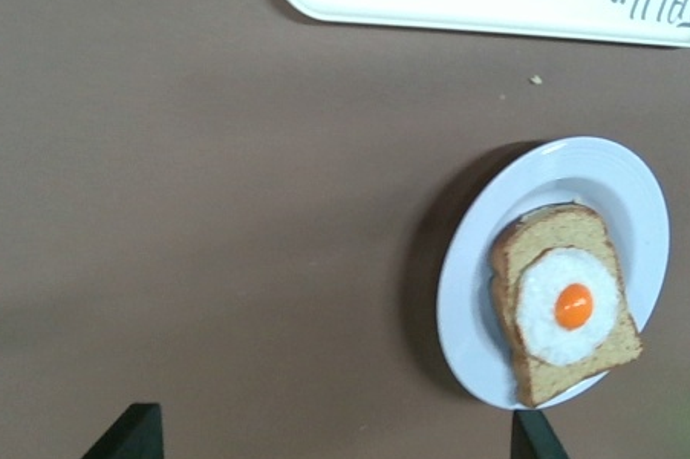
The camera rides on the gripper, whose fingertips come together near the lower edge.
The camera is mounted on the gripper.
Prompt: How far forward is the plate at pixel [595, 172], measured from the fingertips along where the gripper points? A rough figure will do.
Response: 11 inches.

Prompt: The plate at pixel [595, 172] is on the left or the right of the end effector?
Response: Right.

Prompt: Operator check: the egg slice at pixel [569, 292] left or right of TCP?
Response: Right.

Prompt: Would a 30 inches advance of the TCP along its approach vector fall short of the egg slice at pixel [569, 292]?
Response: No.

